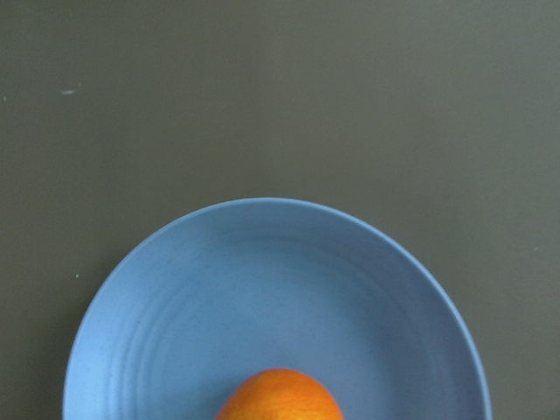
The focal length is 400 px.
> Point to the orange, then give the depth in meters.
[278, 398], 0.202m
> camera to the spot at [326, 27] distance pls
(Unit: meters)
That's 0.261m.
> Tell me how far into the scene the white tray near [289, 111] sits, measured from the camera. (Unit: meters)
I don't see any white tray in this image.
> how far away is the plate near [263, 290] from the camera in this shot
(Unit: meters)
0.246m or so.
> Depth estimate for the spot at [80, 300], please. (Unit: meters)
About 0.273m from the camera.
